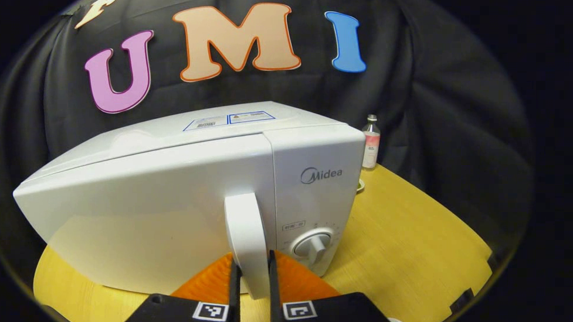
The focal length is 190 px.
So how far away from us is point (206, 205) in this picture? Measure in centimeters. 10.8
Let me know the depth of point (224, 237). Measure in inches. 4.8
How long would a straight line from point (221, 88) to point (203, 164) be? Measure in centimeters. 46.6
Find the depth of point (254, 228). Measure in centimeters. 9.8
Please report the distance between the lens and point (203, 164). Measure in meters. 0.098
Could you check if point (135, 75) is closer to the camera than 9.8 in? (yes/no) no
